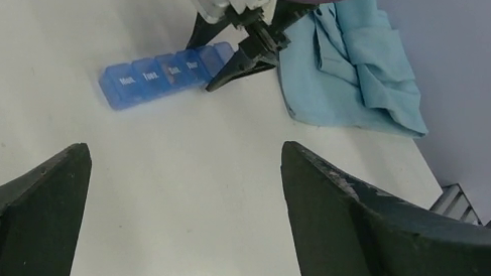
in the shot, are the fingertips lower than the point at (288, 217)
No.
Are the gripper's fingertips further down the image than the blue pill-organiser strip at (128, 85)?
Yes.
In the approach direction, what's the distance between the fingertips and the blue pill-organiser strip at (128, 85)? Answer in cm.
15.3 cm or so.
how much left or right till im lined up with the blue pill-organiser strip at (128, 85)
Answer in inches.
Roughly 2.0 in to the left.
